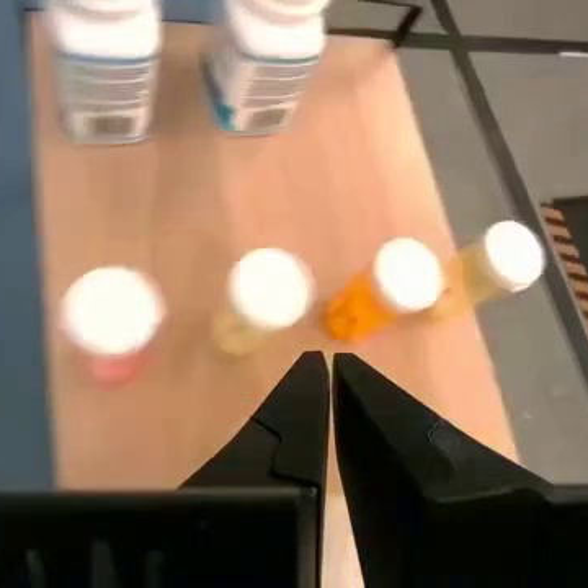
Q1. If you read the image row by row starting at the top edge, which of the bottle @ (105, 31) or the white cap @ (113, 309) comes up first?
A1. the bottle

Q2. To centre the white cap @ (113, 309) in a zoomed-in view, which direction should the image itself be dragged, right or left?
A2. right

